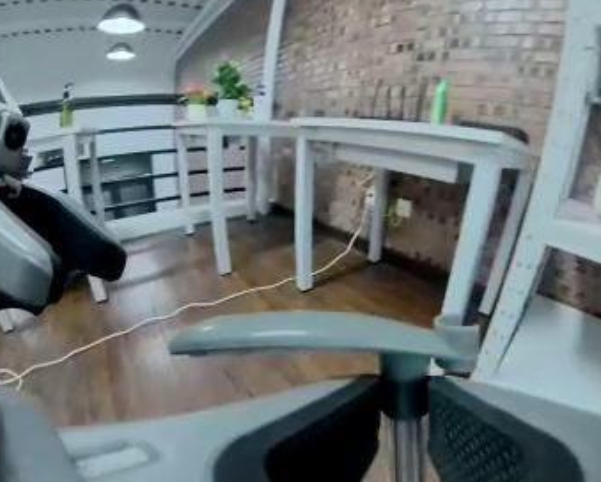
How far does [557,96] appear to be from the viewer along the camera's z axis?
279 mm

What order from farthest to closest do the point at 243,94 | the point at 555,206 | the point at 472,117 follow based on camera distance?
the point at 243,94
the point at 472,117
the point at 555,206

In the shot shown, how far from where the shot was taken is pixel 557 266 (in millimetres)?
720

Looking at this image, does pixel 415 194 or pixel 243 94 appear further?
pixel 243 94

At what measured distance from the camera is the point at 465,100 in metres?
0.940

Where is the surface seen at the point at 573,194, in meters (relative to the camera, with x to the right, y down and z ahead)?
(0.961, -0.189, 0.627)

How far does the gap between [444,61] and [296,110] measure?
1.227m

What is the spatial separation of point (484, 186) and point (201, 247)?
166.4cm

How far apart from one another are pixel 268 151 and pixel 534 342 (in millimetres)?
2288

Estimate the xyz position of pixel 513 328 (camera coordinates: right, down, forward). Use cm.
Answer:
(43.0, 19.3, 42.3)

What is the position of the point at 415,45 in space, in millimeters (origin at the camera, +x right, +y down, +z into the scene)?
(490, -995, 1084)

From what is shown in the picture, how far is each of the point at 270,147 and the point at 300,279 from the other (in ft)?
4.789

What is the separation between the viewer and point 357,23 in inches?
53.91

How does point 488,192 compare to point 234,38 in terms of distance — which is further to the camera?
point 234,38

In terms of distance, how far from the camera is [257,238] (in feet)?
6.320

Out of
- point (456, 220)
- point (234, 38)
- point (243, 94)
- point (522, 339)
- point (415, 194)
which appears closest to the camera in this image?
point (522, 339)

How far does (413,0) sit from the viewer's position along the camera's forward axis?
1028 millimetres

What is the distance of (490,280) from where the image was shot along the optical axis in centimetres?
93.5

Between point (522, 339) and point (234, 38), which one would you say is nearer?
point (522, 339)

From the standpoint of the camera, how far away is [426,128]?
21.95 inches

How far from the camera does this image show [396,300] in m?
1.173

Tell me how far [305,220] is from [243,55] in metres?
2.457

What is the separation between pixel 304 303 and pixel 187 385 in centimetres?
56.4
